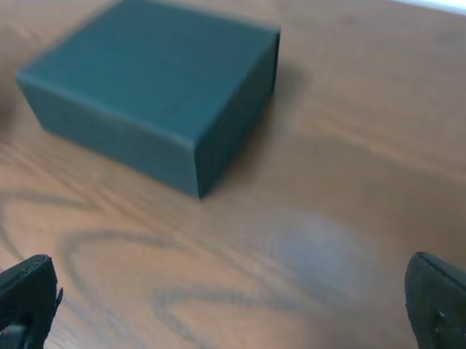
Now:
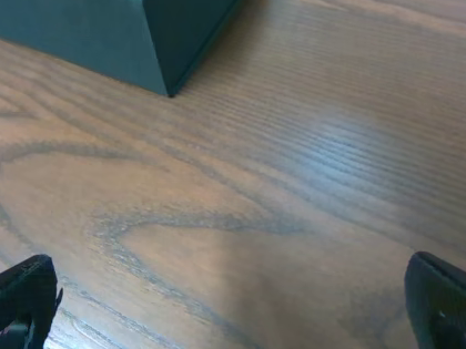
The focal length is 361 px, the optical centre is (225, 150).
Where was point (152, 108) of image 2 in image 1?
[187, 207]
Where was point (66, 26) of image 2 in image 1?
[133, 149]
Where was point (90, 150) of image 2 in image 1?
[142, 237]
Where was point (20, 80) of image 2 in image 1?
[89, 179]
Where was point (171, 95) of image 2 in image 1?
[201, 198]
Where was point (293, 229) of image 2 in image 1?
[286, 306]
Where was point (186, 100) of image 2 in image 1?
[212, 203]
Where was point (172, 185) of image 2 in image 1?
[202, 268]
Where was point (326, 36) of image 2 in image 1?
[314, 157]
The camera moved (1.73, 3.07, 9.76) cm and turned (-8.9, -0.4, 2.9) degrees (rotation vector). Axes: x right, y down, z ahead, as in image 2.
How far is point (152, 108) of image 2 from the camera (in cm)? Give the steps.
In image 1: (187, 207)
Lens distortion: small
With the camera's turn undone = (187, 207) rotated by (8.9, 0.4, -2.9) degrees = (191, 152)
Parallax in y = 152 - 108 = 44 px
Pixels from centre = 152 - 150 = 2 px
Depth = (focal length * move down - pixels from centre * move ahead) / parallax = (361 * 3.07 - 2 * 9.76) / 44 = (1108.27 - 19.52) / 44 = 1088.75 / 44 = 24.7 cm
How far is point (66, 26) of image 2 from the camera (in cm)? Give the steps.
In image 1: (133, 149)
Lens distortion: small
With the camera's turn undone = (133, 149) rotated by (8.9, 0.4, -2.9) degrees = (133, 97)
Parallax in y = 97 - 26 = 71 px
Pixels from centre = 97 - 150 = -53 px
Depth = (focal length * move down - pixels from centre * move ahead) / parallax = (361 * 3.07 - (-53) * 9.76) / 71 = (1108.27 - (-517.28)) / 71 = 1625.55 / 71 = 22.9 cm
